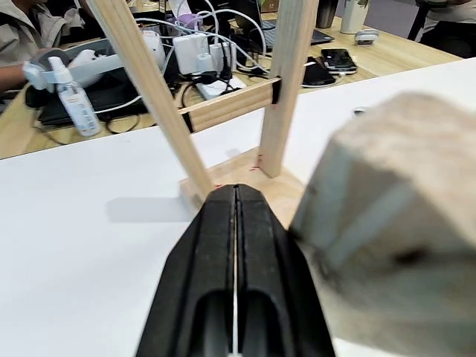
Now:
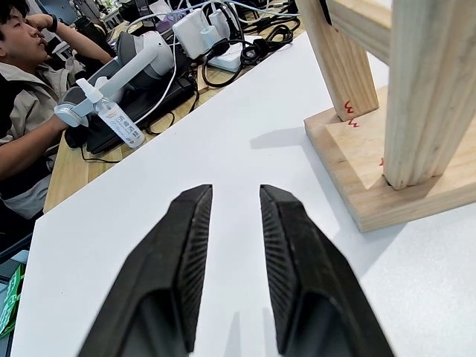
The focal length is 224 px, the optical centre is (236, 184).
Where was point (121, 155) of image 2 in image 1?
[69, 138]
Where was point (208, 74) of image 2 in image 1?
[189, 95]
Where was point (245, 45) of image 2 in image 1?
[227, 88]
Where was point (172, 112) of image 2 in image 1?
[138, 116]
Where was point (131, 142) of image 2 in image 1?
[83, 130]
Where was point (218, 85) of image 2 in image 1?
hidden
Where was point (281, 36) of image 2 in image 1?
hidden
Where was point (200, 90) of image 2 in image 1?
hidden
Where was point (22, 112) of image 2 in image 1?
out of view
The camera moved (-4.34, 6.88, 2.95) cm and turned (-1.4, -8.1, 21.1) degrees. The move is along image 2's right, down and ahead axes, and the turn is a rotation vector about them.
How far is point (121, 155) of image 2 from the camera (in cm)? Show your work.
Match in image 1: (69, 138)
Lens distortion: small
Corrected for the turn = (69, 138) rotated by (1.4, 8.1, -21.1) degrees = (107, 189)
Shift in y = 189 − 155 = 34 px
Pixels from centre = 189 − 184 = 5 px
Depth = (focal length × move down − pixels from centre × move ahead) / shift = (224 × 6.88 − 5 × 2.95) / 34 = (1541.12 − 14.75) / 34 = 1526.37 / 34 = 44.9 cm
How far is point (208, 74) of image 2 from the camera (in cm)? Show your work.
Match in image 1: (189, 95)
Lens distortion: small
Corrected for the turn = (189, 95) rotated by (1.4, 8.1, -21.1) degrees = (191, 108)
Shift in y = 108 − 74 = 34 px
Pixels from centre = 108 − 184 = -76 px
Depth = (focal length × move down − pixels from centre × move ahead) / shift = (224 × 6.88 − (-76) × 2.95) / 34 = (1541.12 − (-224.2)) / 34 = 1765.32 / 34 = 51.9 cm
